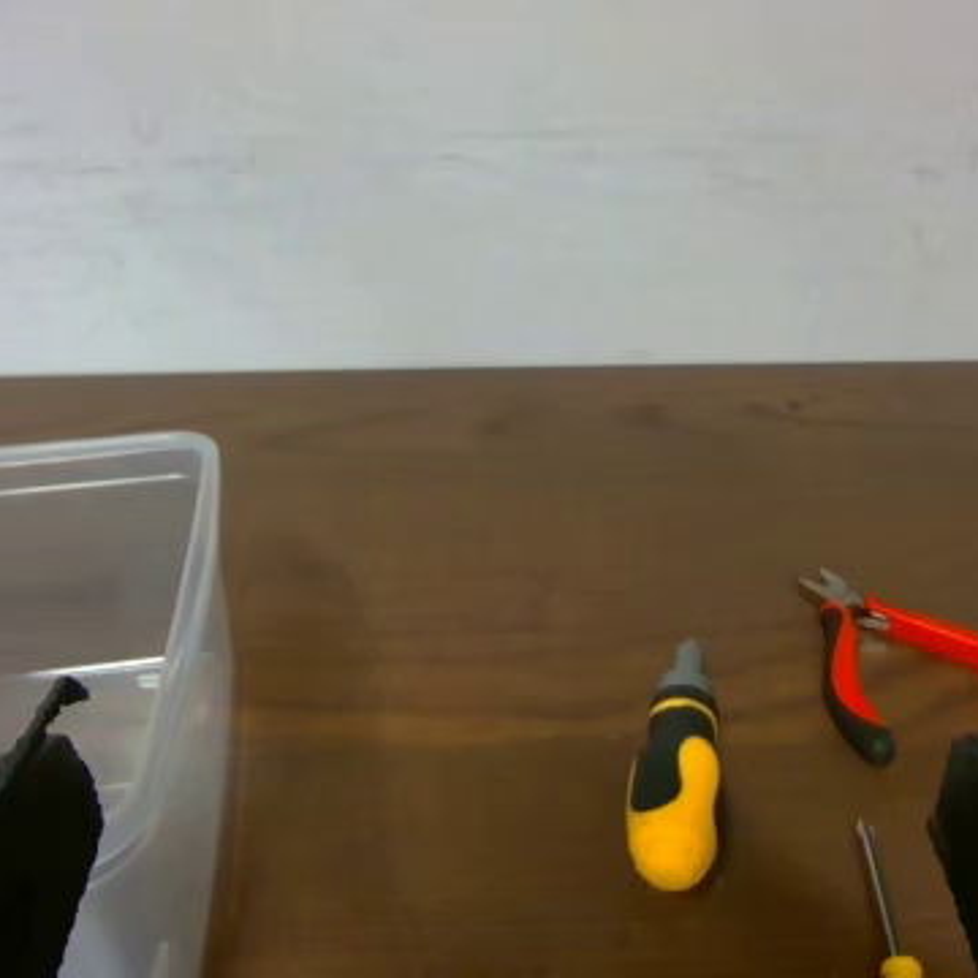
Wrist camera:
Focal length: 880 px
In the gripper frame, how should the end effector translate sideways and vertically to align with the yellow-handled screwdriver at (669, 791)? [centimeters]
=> You'd move 4.8 centimeters to the right and 12.4 centimeters down.
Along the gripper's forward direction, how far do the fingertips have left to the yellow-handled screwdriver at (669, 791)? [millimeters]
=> 132 millimeters forward.
